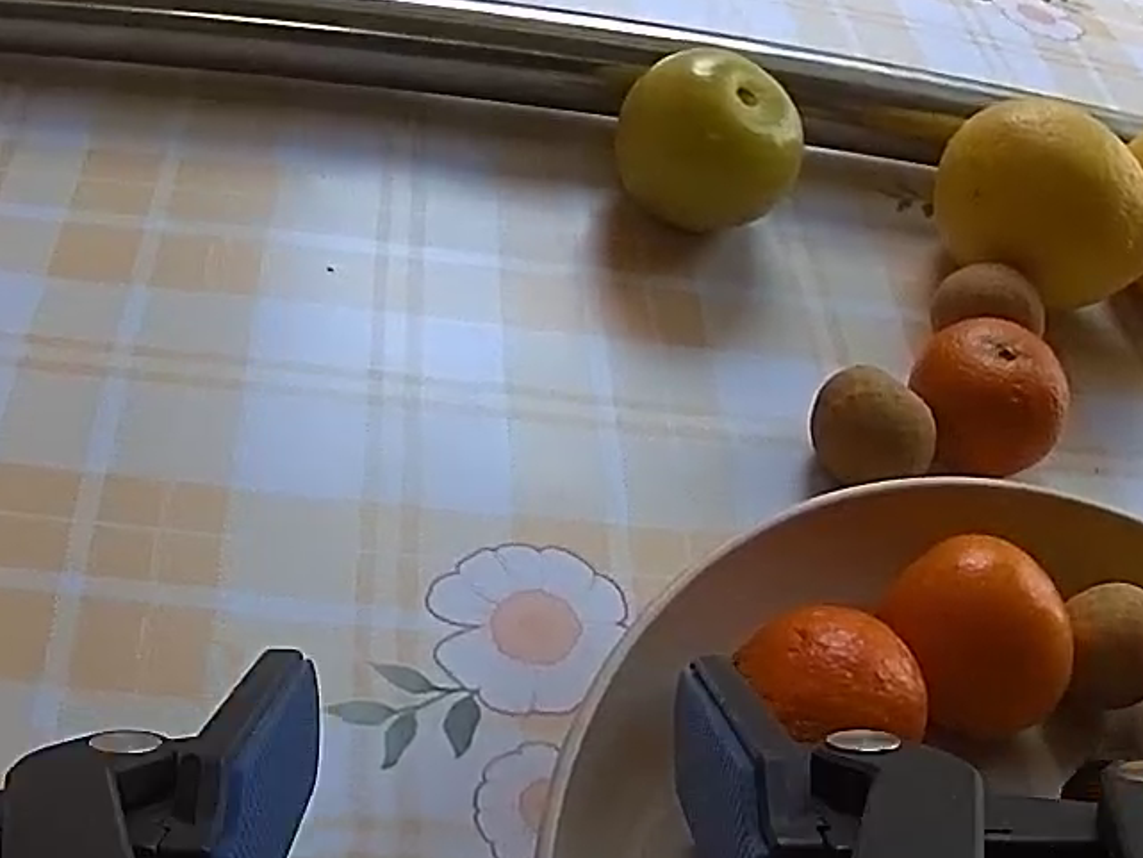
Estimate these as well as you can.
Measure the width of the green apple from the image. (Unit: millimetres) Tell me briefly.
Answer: 47 mm, roughly.
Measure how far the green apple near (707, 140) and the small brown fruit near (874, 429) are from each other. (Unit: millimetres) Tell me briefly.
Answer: Estimated: 84 mm.
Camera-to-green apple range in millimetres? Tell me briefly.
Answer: It's roughly 318 mm from the lens.
